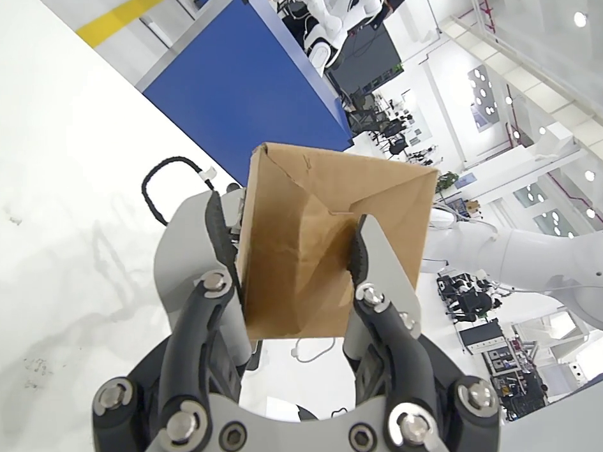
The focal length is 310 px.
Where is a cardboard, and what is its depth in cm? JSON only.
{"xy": [305, 199], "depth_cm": 12.0}
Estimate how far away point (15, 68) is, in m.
0.322
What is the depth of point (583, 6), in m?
3.828
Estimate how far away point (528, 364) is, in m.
5.542
